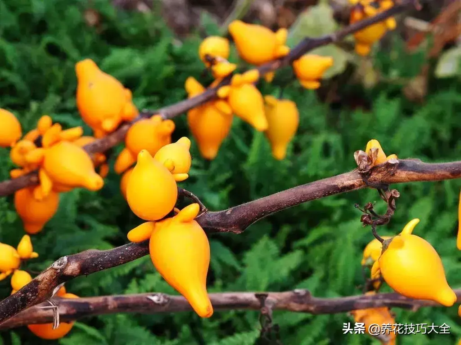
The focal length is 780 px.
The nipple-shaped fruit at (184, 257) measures 3.3 cm across.
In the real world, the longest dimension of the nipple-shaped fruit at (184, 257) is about 6.0 cm.
